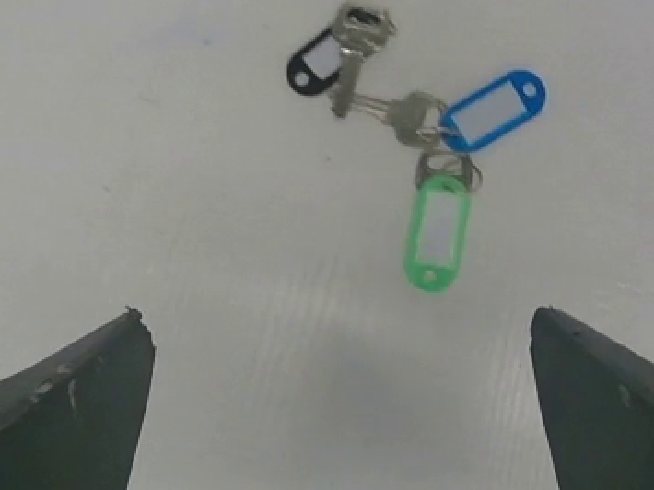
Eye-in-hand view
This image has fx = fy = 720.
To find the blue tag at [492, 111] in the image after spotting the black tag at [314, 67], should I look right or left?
right

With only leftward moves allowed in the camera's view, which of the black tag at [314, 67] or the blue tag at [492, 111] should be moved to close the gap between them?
the blue tag

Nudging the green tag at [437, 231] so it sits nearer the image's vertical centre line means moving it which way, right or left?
left

